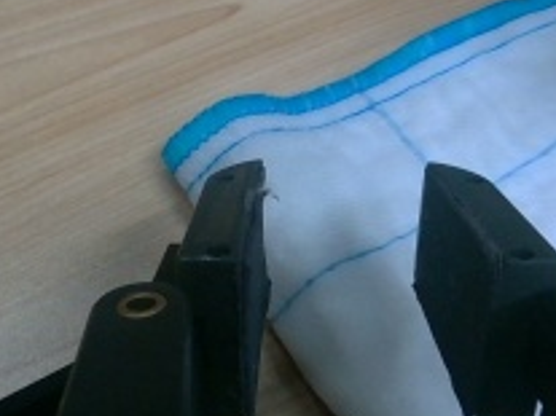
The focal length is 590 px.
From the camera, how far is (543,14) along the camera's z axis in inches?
6.77

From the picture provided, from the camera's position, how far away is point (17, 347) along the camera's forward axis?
0.368 feet

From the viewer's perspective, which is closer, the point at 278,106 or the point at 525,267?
the point at 525,267

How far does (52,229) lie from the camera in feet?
0.409

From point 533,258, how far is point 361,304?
0.039 metres

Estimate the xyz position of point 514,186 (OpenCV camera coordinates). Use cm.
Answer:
(5.6, -0.5, 13.5)

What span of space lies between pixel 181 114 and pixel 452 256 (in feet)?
0.274

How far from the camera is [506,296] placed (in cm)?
7.1

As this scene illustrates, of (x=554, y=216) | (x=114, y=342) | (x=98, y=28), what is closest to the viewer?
(x=114, y=342)

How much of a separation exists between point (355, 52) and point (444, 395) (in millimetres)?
100

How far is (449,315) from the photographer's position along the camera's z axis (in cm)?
8.3

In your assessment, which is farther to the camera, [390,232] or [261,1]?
[261,1]

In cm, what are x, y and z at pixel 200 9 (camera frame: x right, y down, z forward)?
(-2.2, -5.5, 16.2)

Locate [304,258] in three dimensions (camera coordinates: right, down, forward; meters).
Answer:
(0.005, 0.010, 0.110)

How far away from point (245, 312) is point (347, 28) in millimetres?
115

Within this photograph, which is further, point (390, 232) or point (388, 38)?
point (388, 38)

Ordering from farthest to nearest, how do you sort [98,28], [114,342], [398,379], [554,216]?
[98,28], [554,216], [398,379], [114,342]

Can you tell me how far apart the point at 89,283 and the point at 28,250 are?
0.015 metres

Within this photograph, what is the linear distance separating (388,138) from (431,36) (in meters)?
0.045

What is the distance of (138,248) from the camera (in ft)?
0.411

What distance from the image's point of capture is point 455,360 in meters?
0.082

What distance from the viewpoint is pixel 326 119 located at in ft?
0.462

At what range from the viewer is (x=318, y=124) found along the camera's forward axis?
136 mm
